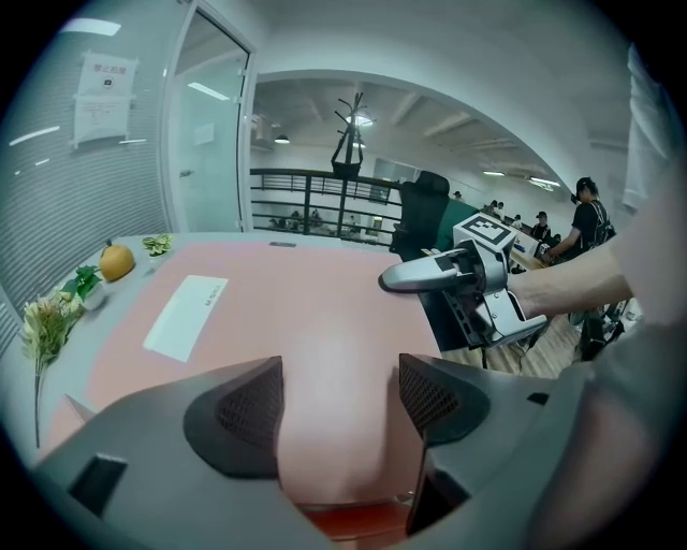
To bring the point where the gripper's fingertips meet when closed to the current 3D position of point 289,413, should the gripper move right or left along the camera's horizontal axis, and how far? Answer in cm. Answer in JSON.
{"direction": "left", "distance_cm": 3.8}

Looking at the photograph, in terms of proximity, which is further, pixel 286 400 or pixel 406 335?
pixel 406 335

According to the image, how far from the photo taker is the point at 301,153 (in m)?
3.711

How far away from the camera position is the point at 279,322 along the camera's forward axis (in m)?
0.108

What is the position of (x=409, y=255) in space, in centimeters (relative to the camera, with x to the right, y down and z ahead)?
(59.2, -19.6, 137.1)

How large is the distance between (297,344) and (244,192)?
2084mm

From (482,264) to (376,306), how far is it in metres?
0.125

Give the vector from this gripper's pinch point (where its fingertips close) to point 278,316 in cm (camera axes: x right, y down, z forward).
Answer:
(-5.4, -2.5, 0.1)

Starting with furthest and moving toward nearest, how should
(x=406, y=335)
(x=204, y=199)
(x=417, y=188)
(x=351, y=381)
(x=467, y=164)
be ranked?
(x=467, y=164) > (x=204, y=199) > (x=417, y=188) > (x=406, y=335) > (x=351, y=381)

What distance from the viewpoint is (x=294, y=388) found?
0.272 feet

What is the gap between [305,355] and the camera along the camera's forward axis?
9.7cm

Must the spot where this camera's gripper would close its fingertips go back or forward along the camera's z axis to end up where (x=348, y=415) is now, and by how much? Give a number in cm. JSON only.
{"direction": "back", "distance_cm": 3.5}

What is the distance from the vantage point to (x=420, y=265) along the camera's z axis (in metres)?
0.158

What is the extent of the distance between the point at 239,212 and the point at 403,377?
2.199m

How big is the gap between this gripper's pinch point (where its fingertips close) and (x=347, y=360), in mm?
13

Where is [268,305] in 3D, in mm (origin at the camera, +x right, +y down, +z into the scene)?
(-55, 21, 115)

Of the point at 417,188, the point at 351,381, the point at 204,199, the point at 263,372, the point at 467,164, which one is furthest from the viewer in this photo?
the point at 467,164

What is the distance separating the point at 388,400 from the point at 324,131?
202.12 inches

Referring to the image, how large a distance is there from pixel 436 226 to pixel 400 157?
130.75 inches

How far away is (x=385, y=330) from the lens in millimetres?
112

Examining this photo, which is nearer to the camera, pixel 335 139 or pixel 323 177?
pixel 323 177

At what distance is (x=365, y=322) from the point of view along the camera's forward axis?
0.114 meters

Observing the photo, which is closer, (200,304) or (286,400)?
(286,400)

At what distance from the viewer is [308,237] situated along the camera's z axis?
469 millimetres

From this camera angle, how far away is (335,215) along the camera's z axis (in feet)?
7.138

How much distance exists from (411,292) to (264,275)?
0.144m

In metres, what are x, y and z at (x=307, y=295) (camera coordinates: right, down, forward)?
(-0.027, 0.015, 0.124)
